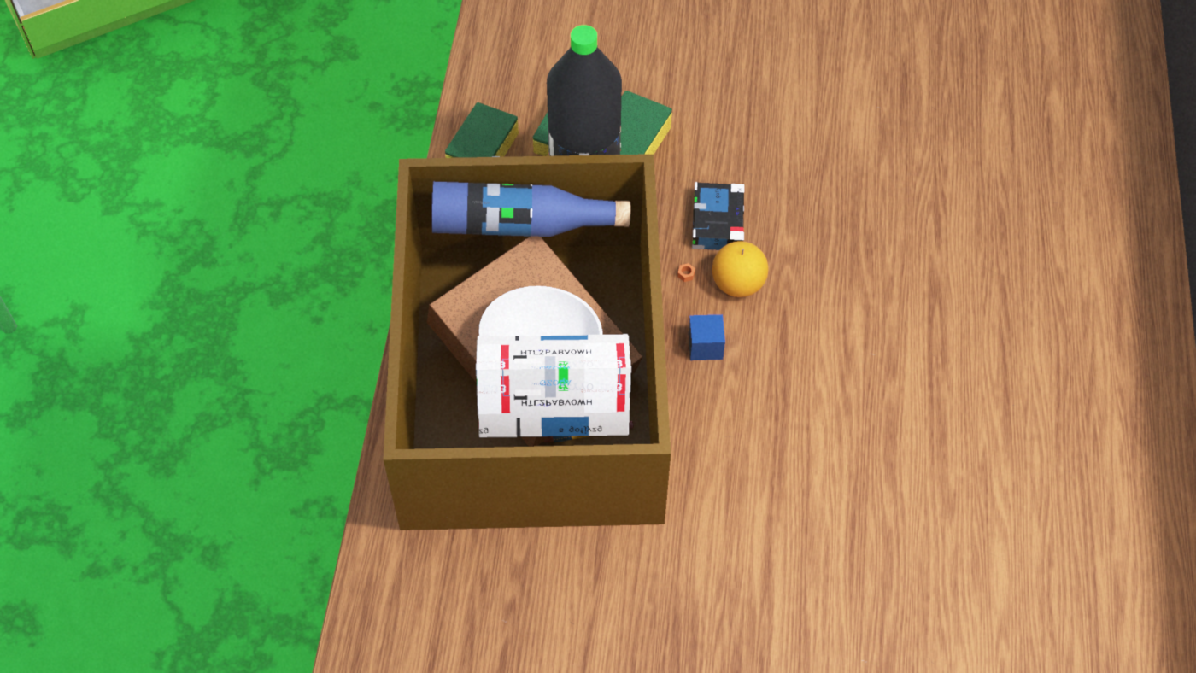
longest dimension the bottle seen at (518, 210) 0.23 m.
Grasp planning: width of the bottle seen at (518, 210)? 0.06 m.
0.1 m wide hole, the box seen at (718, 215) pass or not Yes.
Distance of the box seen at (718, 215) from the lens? 1.99 m.
